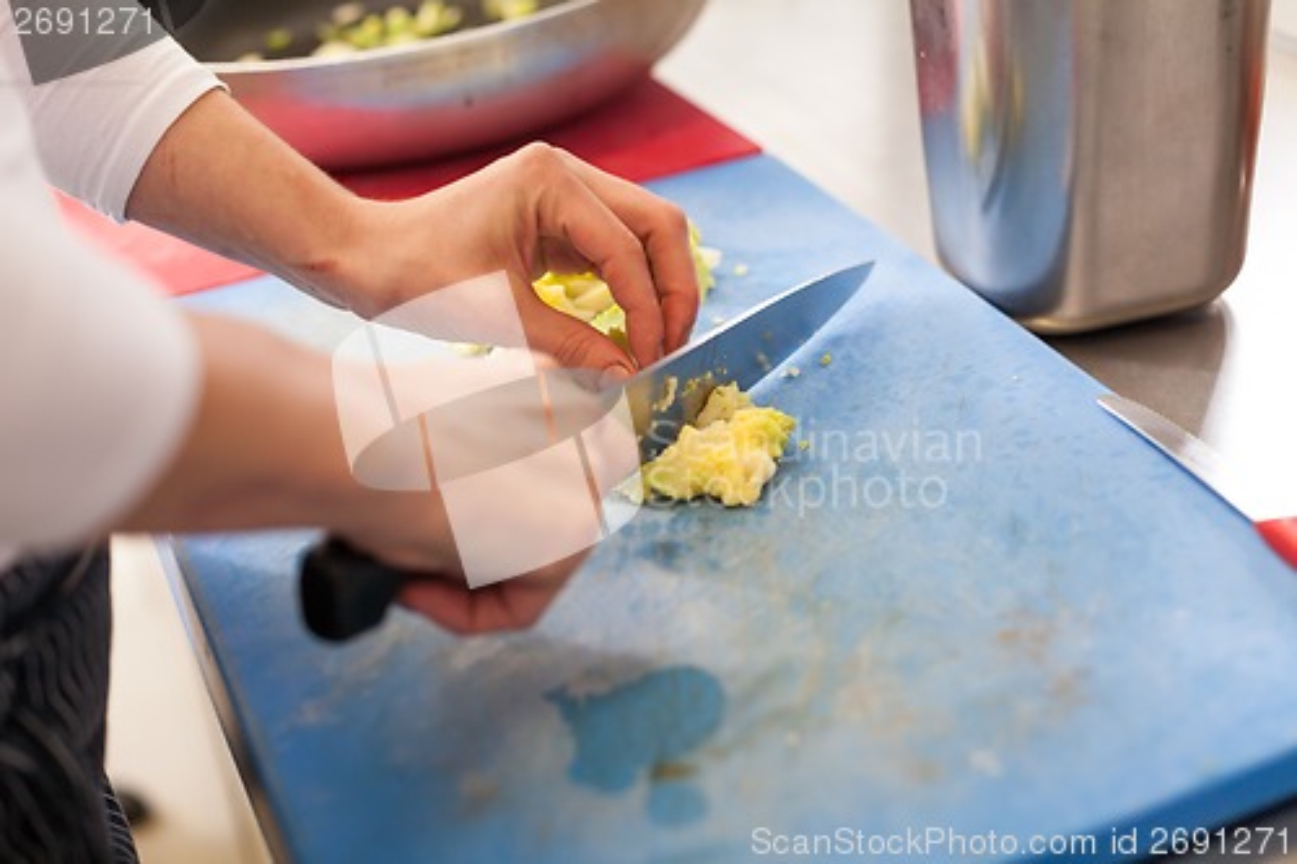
How far does the camera sit from the kitchen knife at pixel x=652, y=411 (m)? Roughly is fine. Just the number.

1.00

The food crumb on board at pixel x=722, y=452 — how wide is it in reality (m)? Roughly is fine. Just the number.

0.06

Measure the food crumb on board at pixel x=722, y=452 to the kitchen knife at pixel x=652, y=411, straight line. Answer in m. Roughly is fine. Just the number.

0.04

From the camera, how far is the food crumb on board at pixel x=722, y=452 (m)? Roughly is fine. Just the number.

1.00

